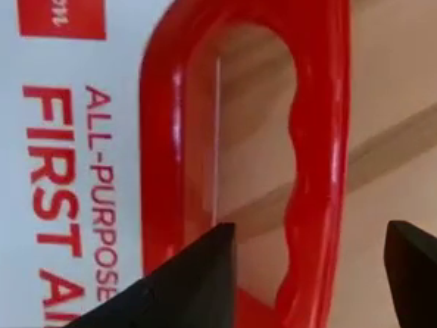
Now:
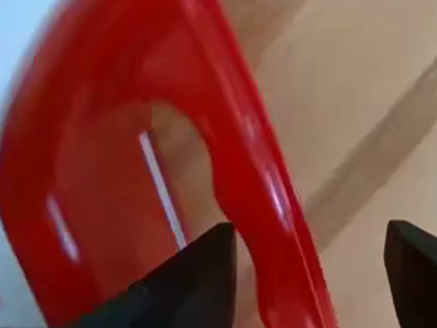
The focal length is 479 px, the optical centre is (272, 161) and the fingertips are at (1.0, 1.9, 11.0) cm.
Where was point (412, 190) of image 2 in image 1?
[423, 179]
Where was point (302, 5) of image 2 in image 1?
out of view
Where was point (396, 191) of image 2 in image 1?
[409, 177]
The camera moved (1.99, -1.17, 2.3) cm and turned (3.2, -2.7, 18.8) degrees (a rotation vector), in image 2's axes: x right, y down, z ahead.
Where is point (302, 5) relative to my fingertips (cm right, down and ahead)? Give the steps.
Same point in image 1: out of view, so can't triangulate
Depth ≈ 14.9 cm
Right of the camera = (x − centre x) × depth ÷ focal length = (302 − 272) × 14.9 ÷ 479 = 0.9 cm
Down from the camera = (y − centre y) × depth ÷ focal length = (5 − 161) × 14.9 ÷ 479 = -4.9 cm
Offset = (right, down, depth) − fingertips = (0.9, -4.9, 14.9) − (1.0, 1.9, 11.0) = (-0.1, -6.8, 3.9) cm
Between the fingers? no
